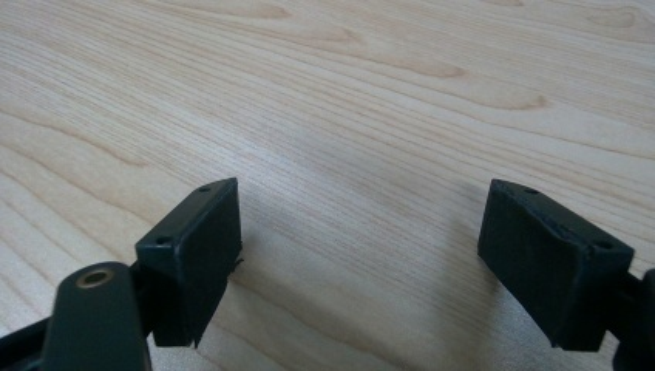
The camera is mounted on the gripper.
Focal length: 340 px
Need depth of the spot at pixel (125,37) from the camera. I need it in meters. 0.15 meters
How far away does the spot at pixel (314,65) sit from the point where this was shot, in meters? 0.14 meters
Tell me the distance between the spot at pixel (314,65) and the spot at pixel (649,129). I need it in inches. 5 inches
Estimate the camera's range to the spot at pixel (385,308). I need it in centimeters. 9 centimeters
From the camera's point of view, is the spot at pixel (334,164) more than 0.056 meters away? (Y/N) Y
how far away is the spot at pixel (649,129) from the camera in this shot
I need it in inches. 5 inches
